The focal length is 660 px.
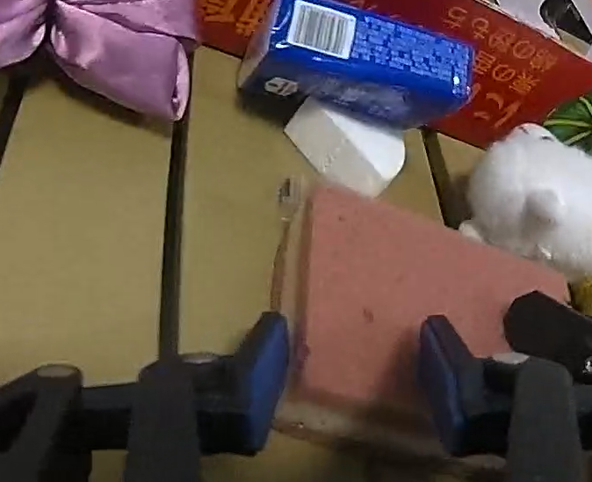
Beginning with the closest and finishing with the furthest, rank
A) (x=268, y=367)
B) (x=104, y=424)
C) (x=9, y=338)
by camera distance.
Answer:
(x=104, y=424) → (x=268, y=367) → (x=9, y=338)

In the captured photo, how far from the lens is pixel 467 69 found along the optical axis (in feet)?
0.726

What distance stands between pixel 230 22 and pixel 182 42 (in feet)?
0.166

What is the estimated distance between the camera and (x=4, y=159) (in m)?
0.184

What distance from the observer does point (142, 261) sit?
7.40 inches

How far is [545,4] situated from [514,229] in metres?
0.233

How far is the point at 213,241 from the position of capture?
0.669 feet

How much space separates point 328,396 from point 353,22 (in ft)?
0.408

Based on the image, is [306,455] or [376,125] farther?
[376,125]

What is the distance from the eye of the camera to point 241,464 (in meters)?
0.163

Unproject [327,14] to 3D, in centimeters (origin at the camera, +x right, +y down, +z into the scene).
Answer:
(1.0, -7.5, 20.8)

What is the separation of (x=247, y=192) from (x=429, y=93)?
7.2cm

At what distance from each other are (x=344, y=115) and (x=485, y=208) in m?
0.065

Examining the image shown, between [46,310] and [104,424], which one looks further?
[46,310]

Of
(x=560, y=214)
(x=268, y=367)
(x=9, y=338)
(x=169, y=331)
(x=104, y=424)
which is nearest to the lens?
(x=104, y=424)

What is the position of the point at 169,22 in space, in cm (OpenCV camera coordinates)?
(-4.0, -6.7, 19.5)

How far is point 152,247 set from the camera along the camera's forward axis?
7.56 inches

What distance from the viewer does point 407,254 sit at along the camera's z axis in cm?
18.4

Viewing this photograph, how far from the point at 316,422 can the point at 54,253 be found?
0.084m

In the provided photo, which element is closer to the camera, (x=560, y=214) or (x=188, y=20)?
(x=188, y=20)

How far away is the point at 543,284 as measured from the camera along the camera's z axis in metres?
0.199

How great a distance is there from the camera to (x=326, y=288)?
0.551 ft

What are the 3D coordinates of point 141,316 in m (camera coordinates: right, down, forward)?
(-0.043, 0.021, 0.177)
